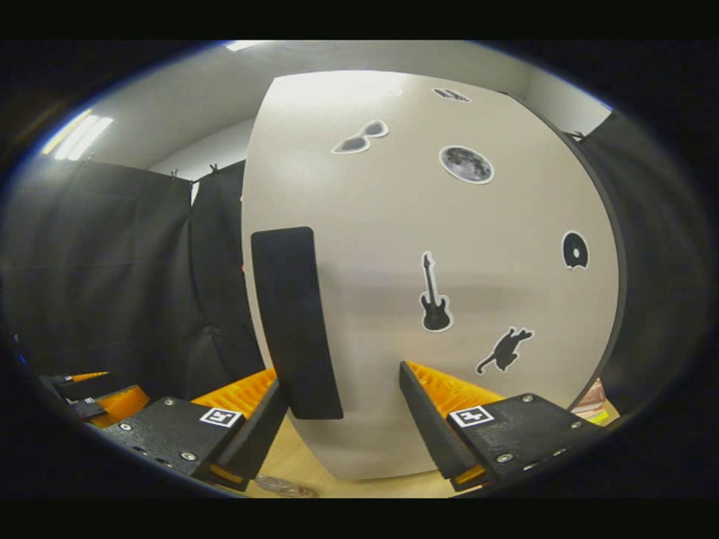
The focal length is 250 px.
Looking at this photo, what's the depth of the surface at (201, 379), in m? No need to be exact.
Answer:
Looks like 0.98 meters.
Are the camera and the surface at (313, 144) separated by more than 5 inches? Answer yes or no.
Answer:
Yes.
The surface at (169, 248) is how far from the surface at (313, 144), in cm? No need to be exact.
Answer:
Roughly 133 centimeters in a straight line.
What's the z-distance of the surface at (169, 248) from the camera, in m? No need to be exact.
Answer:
The surface at (169, 248) sits about 1.01 meters away.
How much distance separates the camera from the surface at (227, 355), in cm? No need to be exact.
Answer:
About 100 centimeters.
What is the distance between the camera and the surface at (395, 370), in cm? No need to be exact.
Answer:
About 15 centimeters.
